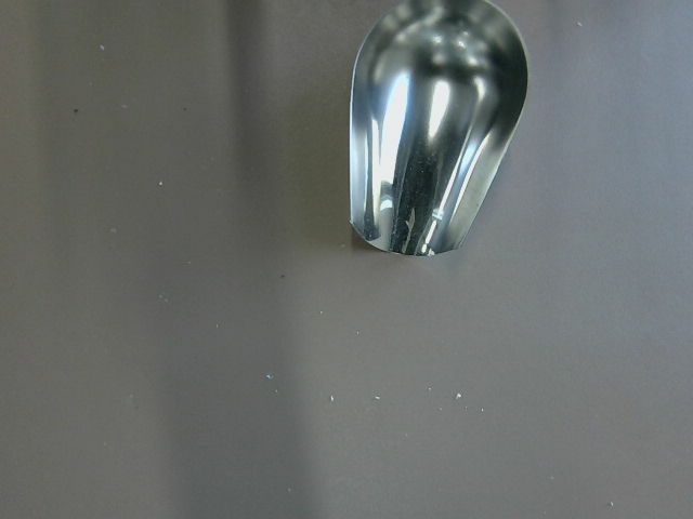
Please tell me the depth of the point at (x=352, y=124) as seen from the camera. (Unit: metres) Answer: 0.285 meters
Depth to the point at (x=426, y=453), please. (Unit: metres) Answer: 0.320 meters
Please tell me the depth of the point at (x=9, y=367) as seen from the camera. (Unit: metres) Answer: 0.321 meters
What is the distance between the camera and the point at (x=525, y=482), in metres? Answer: 0.319 meters
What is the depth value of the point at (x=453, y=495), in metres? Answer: 0.320 meters
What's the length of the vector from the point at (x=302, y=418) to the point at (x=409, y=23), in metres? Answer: 0.246 meters
